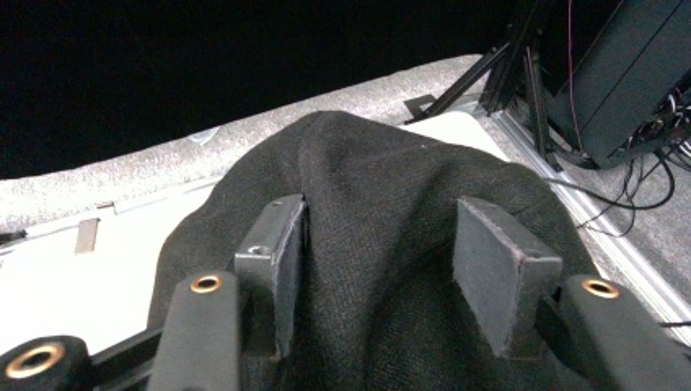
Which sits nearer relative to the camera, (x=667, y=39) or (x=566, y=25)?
(x=667, y=39)

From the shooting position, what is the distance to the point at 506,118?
153.4 centimetres

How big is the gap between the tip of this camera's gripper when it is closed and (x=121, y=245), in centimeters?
39.8

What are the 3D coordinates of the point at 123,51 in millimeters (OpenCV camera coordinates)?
(-546, -354, 865)

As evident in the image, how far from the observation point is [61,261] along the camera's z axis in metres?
0.39

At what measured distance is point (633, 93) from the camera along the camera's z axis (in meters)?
1.09

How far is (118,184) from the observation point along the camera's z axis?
123.0 centimetres

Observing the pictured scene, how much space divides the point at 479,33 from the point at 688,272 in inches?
41.78

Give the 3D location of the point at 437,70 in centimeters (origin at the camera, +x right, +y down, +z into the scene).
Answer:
(40.9, -55.0, 156.0)

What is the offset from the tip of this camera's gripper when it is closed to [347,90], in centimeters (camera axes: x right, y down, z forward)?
(0.4, -44.5, 136.9)

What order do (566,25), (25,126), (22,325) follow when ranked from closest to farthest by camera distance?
1. (22,325)
2. (25,126)
3. (566,25)

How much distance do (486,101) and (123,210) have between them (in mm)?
1480

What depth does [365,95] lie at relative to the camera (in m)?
1.47

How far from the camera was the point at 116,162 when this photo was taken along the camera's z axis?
1.28 metres

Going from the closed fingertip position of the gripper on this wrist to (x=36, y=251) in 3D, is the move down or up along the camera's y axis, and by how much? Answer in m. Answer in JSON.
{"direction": "down", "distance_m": 0.058}

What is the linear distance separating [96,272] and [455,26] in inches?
51.45

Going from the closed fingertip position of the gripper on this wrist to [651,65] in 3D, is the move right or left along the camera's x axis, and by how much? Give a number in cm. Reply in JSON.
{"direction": "right", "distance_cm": 87.9}

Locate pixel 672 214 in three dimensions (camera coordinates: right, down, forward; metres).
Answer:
(1.155, 0.067, 1.242)

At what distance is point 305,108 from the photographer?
4.627 ft

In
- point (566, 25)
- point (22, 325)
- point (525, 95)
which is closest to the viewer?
point (22, 325)

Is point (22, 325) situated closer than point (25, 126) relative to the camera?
Yes

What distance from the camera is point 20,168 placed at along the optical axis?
3.305ft

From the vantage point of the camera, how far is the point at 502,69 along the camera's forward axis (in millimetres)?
1396

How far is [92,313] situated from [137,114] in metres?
0.82

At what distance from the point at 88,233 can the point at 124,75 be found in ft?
2.21

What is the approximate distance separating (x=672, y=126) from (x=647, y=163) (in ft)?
0.51

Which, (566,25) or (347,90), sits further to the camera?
(347,90)
